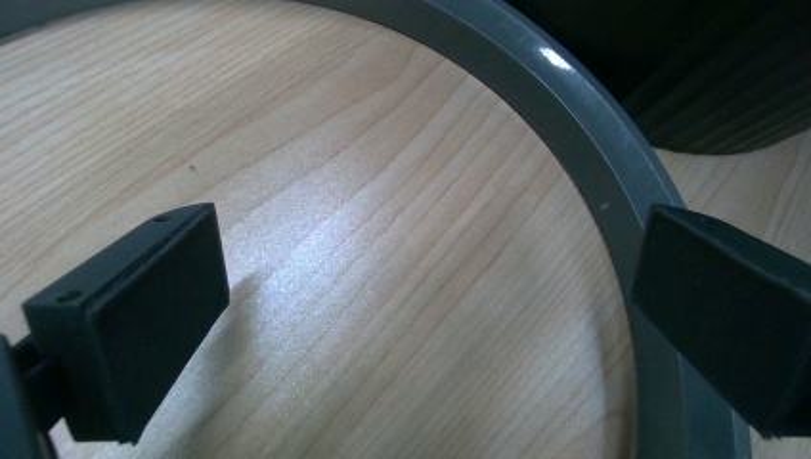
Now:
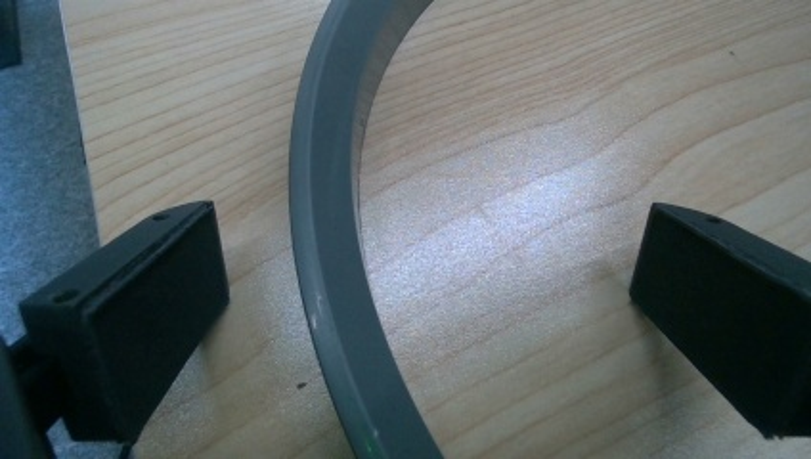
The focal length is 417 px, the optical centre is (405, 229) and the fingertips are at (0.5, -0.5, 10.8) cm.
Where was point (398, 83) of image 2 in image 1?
out of view
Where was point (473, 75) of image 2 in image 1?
out of view
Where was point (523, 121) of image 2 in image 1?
out of view
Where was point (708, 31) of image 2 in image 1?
[169, 146]
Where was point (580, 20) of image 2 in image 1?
[6, 174]
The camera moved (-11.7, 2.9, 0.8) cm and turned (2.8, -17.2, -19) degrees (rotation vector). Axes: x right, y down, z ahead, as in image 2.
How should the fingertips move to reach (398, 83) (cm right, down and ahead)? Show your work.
Same point in image 1: out of view, so can't triangulate
Depth ≈ 11.9 cm
Right of the camera = (x - centre x) × depth / focal length = (398 - 405) × 11.9 / 417 = -0.2 cm
Down from the camera = (y - centre y) × depth / focal length = (83 - 229) × 11.9 / 417 = -4.2 cm
Offset = (right, down, depth) - fingertips = (-0.2, -4.2, 11.9) - (0.5, -0.5, 10.8) = (-0.7, -3.7, 1.1) cm
Between the fingers? no
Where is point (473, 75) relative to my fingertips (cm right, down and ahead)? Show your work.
Same point in image 1: out of view, so can't triangulate
Depth ≈ 12.1 cm
Right of the camera = (x - centre x) × depth / focal length = (473 - 405) × 12.1 / 417 = 2.0 cm
Down from the camera = (y - centre y) × depth / focal length = (75 - 229) × 12.1 / 417 = -4.5 cm
Offset = (right, down, depth) - fingertips = (2.0, -4.5, 12.1) - (0.5, -0.5, 10.8) = (1.5, -4.0, 1.3) cm
Between the fingers? no
